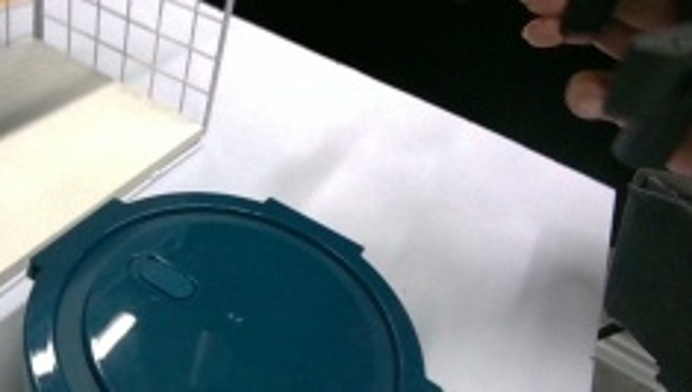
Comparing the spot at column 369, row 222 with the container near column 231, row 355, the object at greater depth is the spot at column 369, row 222.
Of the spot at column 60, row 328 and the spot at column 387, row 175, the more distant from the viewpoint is the spot at column 387, row 175.
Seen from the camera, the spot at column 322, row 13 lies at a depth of 97 cm.
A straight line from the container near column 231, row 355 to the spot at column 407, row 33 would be 80 cm long.
